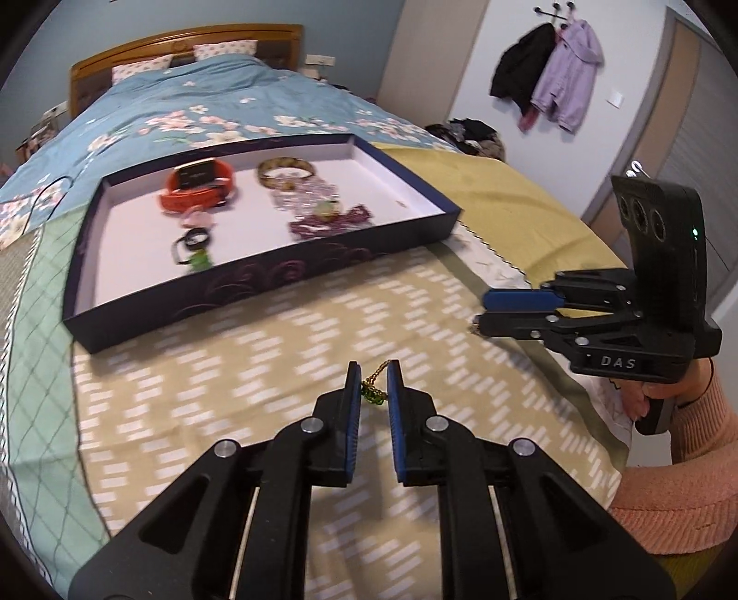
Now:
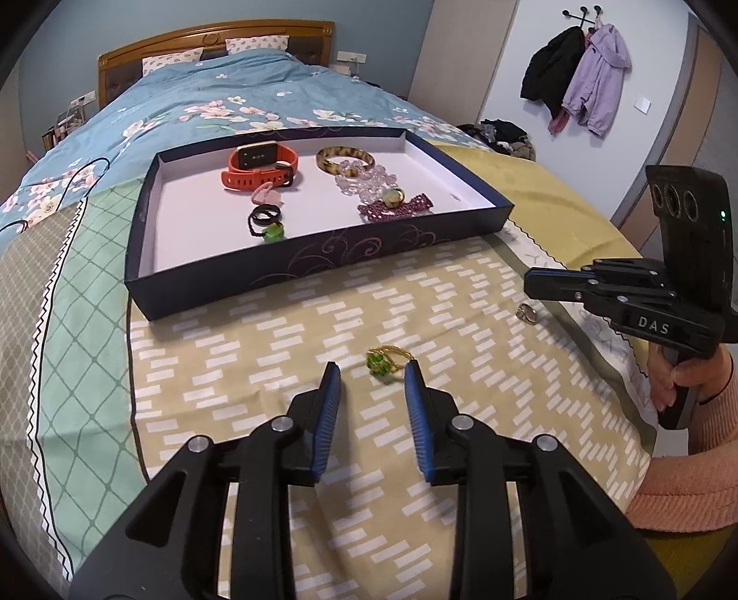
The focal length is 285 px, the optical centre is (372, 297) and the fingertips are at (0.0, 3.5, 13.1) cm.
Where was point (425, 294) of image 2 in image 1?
[352, 317]
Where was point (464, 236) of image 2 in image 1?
[405, 247]
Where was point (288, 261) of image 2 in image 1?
[204, 291]
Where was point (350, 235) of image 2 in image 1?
[267, 260]
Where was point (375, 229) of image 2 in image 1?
[300, 249]
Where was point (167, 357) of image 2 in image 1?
[103, 391]
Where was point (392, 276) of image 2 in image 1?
[317, 299]
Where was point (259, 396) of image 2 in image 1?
[180, 430]
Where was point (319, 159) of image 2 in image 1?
[259, 173]
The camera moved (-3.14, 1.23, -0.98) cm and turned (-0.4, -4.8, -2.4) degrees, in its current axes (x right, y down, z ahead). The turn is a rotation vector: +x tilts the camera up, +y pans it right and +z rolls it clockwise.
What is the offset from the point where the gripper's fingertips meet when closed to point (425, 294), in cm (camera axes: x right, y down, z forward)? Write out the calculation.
In image 1: (352, 317)
Lens distortion: small
With the camera's turn undone = (352, 317) rotated by (0.4, 4.8, 2.4) degrees = (375, 315)
Shift in x = 375 - 425 = -50 px
Pixels from centre = 375 - 372 = 3 px
Depth = (focal length * move right - pixels from centre * move ahead) / shift = (285 * (-3.14) - 3 * (-0.98)) / (-50) = (-894.9 - (-2.94)) / (-50) = -891.96 / (-50) = 17.8 cm
Right of the camera = (x - centre x) * depth / focal length = (425 - 372) * 17.8 / 285 = 3.3 cm
Down from the camera = (y - centre y) * depth / focal length = (294 - 297) * 17.8 / 285 = -0.2 cm
From the fingertips = (right, down, depth) - fingertips = (3.3, -0.2, 17.8) - (0.0, 3.5, 13.1) = (3.3, -3.7, 4.7) cm
Is that point where the fingertips would close? no
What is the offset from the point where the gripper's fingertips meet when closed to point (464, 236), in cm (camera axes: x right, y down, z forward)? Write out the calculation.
In image 1: (405, 247)
Lens distortion: too large to triangulate
Estimated depth: about 22.6 cm
Right of the camera: about 7.7 cm
Down from the camera: about -5.1 cm
From the fingertips = (right, down, depth) - fingertips = (7.7, -5.1, 22.6) - (0.0, 3.5, 13.1) = (7.7, -8.6, 9.5) cm
Is that point where the fingertips would close? no
